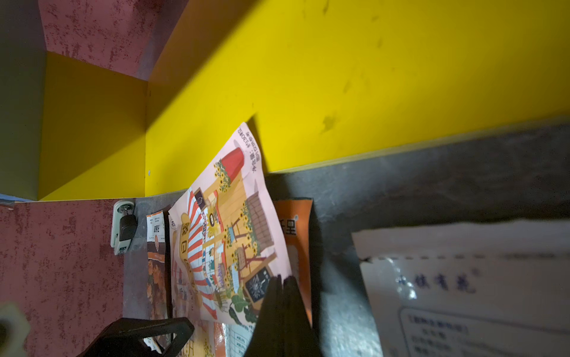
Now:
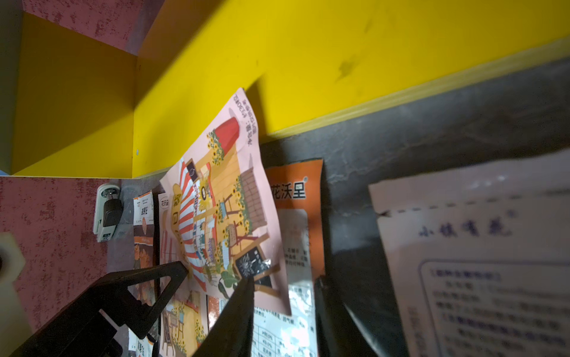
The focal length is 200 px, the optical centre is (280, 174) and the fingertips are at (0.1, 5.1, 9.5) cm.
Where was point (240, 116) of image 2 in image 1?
[244, 146]
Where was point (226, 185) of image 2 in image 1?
[234, 210]
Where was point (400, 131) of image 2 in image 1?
[380, 180]
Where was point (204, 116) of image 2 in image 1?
[209, 148]
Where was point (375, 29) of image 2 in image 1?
[352, 91]
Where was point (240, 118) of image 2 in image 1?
[244, 148]
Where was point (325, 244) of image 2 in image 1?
[313, 281]
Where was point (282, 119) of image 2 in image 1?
[276, 160]
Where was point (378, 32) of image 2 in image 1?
[355, 94]
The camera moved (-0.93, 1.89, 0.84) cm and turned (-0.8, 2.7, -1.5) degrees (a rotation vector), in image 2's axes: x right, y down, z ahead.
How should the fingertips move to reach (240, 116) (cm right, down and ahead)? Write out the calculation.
Match in image 1: (244, 146)
Lens distortion: small, but non-square pixels can throw off triangulation
Depth by eye ≈ 12.1 cm
Right of the camera ≈ -2.5 cm
Down from the camera ≈ -3.3 cm
Offset = (right, down, depth) - fingertips = (-2.5, -3.3, 12.1) - (0.1, 5.1, 9.5) = (-2.6, -8.4, 2.6) cm
Between the fingers? no
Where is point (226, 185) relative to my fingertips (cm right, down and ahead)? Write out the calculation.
Match in image 1: (234, 210)
Lens distortion: small, but non-square pixels can throw off triangulation
Depth by eye ≈ 13.4 cm
Right of the camera = (x - centre x) × depth / focal length = (226 - 280) × 13.4 / 200 = -3.6 cm
Down from the camera = (y - centre y) × depth / focal length = (185 - 174) × 13.4 / 200 = 0.7 cm
Offset = (right, down, depth) - fingertips = (-3.6, 0.7, 13.4) - (0.1, 5.1, 9.5) = (-3.7, -4.4, 3.9) cm
Between the fingers? no
